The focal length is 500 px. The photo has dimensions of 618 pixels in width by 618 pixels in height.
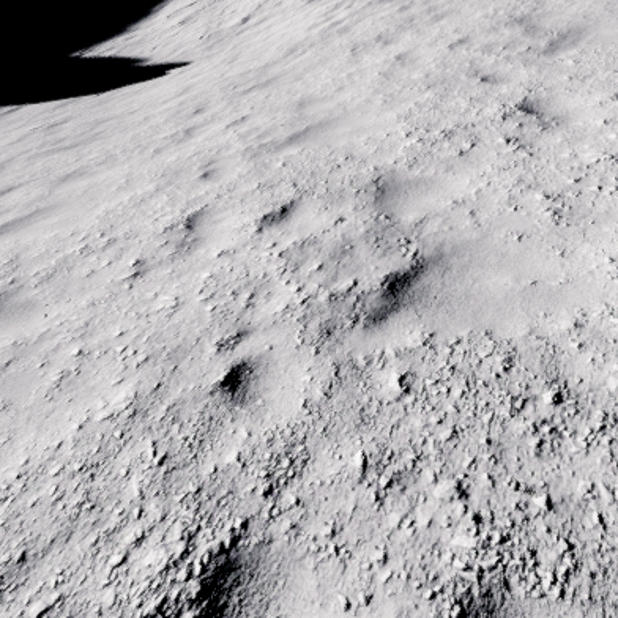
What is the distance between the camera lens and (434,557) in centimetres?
224

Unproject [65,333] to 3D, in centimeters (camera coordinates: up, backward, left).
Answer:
(-20, -445, 208)

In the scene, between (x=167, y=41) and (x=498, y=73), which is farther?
(x=167, y=41)

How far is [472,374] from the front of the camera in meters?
2.99

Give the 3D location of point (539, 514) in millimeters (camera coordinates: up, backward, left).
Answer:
(-919, -2270, -1043)

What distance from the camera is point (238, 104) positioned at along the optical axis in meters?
9.78

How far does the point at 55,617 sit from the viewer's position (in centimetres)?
246

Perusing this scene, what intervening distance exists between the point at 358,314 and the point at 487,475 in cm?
151

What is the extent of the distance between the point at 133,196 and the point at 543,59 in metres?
6.02

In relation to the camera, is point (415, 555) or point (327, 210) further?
point (327, 210)

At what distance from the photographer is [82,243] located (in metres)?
5.96

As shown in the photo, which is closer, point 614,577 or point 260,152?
point 614,577

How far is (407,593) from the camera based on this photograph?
2157 mm

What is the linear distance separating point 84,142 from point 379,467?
10279 millimetres

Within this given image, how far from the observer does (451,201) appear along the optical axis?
467 centimetres

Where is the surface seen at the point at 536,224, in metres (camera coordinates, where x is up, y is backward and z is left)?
(0.69, -4.00, -1.86)

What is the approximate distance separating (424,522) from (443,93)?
6.22 meters

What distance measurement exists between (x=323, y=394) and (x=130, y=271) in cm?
284

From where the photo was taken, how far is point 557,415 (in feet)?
8.66

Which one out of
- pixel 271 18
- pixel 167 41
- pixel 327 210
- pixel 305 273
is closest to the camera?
pixel 305 273

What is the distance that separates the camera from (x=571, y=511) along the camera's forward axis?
225cm

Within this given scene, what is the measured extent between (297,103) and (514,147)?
4.69 m

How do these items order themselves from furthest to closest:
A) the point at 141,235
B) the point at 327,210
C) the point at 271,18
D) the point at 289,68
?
the point at 271,18
the point at 289,68
the point at 141,235
the point at 327,210
